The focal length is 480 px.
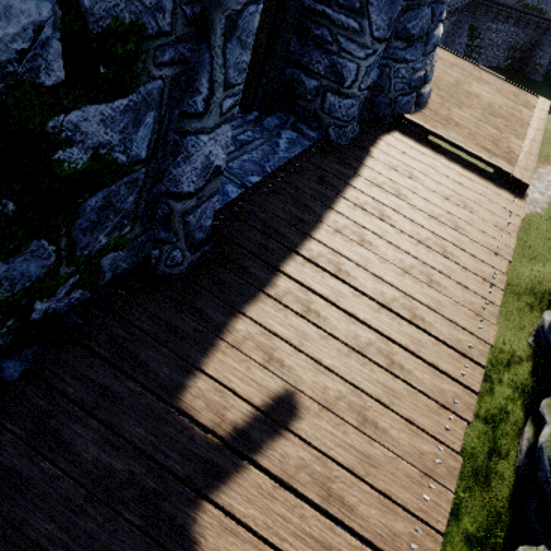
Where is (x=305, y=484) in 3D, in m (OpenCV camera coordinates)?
(0.22, 1.32, 3.26)

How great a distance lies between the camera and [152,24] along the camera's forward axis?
2.58 meters

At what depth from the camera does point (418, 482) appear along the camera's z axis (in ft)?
11.2

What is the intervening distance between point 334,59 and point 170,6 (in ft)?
12.0

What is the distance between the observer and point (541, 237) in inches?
664

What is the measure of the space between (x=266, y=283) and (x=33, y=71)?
2.57m

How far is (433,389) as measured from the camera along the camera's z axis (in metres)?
4.00

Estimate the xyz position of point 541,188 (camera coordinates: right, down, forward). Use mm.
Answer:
(11998, -3926, 19970)

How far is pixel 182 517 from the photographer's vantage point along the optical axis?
118 inches

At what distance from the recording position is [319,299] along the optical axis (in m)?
4.38

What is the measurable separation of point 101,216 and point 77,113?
84cm

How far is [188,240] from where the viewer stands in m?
4.08

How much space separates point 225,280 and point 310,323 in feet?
2.68

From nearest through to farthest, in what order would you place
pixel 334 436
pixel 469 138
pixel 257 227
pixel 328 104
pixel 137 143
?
pixel 137 143 < pixel 334 436 < pixel 257 227 < pixel 328 104 < pixel 469 138

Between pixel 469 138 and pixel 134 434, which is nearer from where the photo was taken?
pixel 134 434

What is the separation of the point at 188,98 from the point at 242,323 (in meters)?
1.79

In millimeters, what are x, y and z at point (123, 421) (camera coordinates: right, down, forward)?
(-918, 886, 3284)

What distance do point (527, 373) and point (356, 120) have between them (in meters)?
8.72

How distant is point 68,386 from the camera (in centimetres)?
336

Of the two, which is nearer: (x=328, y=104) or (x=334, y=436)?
(x=334, y=436)

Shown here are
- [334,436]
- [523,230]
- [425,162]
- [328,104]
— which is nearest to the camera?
[334,436]

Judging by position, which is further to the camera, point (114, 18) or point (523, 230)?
point (523, 230)

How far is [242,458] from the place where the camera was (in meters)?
3.35
